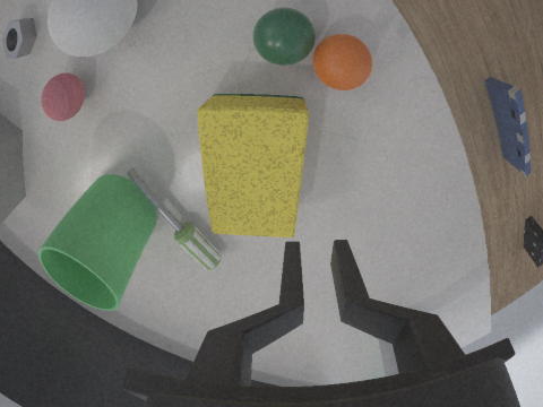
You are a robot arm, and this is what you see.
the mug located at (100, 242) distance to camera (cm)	17.0
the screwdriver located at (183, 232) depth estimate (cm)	24.2
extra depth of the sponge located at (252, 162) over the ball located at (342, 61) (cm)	4.3
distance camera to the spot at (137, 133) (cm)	19.9
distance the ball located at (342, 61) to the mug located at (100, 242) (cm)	21.8
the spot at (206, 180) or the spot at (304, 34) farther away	spot at (206, 180)
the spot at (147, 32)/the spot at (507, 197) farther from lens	spot at (507, 197)
